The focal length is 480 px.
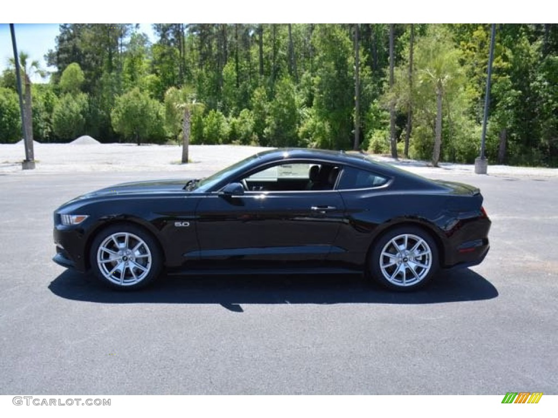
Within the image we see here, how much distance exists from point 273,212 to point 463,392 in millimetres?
2368

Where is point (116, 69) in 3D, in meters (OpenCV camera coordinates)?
(-23.24, -20.04, 68.12)

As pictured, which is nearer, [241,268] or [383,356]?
[383,356]

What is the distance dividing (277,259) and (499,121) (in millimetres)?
31714

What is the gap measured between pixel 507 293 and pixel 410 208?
1357 mm

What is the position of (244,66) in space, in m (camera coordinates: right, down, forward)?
(-4.87, -20.37, 67.94)

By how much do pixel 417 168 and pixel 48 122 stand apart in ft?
175

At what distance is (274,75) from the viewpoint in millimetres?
64500

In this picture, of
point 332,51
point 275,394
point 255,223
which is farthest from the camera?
point 332,51

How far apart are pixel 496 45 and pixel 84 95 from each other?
1958 inches

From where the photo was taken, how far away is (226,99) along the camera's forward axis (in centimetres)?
6116

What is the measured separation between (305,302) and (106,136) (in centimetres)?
6256

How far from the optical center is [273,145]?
5122 cm

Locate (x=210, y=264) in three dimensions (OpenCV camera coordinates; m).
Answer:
(-0.69, 0.56, 4.75)

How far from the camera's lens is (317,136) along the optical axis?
4900cm

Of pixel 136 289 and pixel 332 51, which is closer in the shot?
pixel 136 289

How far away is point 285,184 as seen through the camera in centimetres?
552

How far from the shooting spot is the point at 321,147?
161 ft

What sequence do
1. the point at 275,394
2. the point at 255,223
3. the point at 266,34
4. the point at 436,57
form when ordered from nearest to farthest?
the point at 275,394 < the point at 255,223 < the point at 436,57 < the point at 266,34

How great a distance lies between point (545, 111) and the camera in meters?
31.7

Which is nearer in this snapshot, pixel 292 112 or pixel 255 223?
pixel 255 223

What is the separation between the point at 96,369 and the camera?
3.28 m

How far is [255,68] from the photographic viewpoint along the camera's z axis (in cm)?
6794
